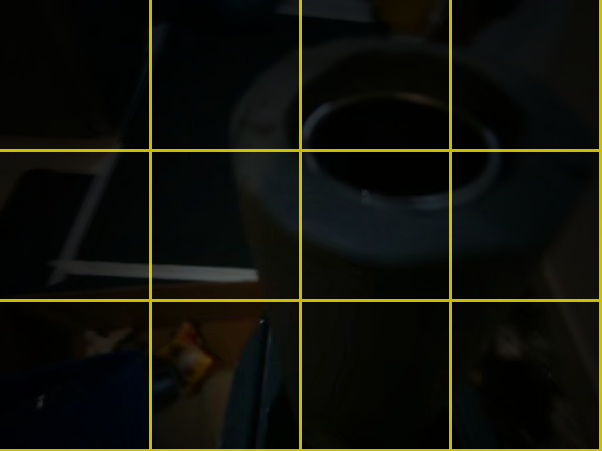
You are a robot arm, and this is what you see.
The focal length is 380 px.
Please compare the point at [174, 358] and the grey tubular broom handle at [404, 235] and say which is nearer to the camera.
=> the grey tubular broom handle at [404, 235]
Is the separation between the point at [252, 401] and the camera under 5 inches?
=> yes
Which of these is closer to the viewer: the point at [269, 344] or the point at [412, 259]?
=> the point at [412, 259]
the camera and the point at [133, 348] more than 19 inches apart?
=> yes
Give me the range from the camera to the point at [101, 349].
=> ~27.3 inches
